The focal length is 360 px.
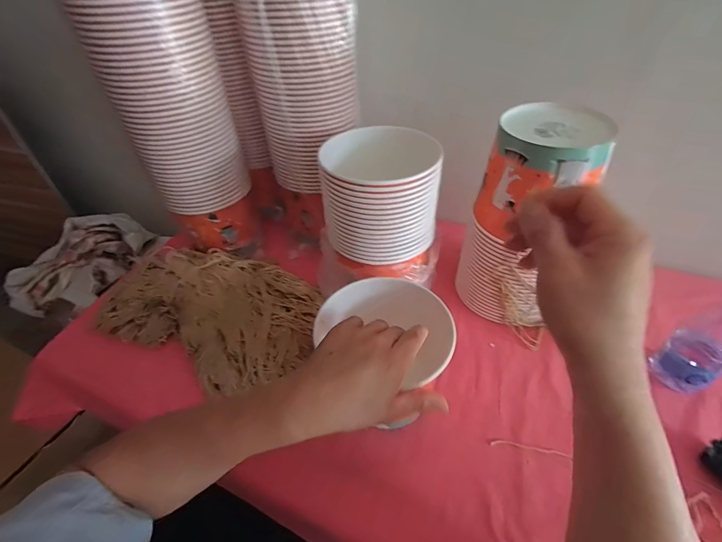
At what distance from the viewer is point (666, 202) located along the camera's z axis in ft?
1.98

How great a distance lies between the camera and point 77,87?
1.19 m

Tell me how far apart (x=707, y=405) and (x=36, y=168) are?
176.8cm

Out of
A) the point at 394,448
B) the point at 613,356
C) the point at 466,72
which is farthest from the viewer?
the point at 466,72

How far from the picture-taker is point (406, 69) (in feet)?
2.21

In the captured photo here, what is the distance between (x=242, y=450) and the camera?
0.33 meters

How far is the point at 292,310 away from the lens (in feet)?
1.82

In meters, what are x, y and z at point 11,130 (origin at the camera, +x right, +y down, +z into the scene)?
(-1.050, -0.423, 1.076)

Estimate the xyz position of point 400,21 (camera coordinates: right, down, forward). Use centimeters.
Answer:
(6.9, -43.8, 62.9)

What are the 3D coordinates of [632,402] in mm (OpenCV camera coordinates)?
(177, 86, 234)

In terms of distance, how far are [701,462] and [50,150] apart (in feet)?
5.77

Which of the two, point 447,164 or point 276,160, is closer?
point 276,160

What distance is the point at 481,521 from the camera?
0.39 metres

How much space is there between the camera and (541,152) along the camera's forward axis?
0.41m

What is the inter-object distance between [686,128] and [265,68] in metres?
0.66

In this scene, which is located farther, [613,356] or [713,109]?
[713,109]

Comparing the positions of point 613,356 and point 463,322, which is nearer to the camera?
point 613,356

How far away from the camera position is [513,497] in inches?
16.14

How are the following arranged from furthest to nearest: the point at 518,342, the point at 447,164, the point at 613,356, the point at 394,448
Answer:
the point at 447,164 > the point at 518,342 > the point at 394,448 > the point at 613,356

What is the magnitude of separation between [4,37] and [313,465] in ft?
4.30

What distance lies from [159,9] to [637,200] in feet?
2.56

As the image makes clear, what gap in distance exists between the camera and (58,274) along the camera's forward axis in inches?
37.62

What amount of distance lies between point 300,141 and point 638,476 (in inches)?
21.87
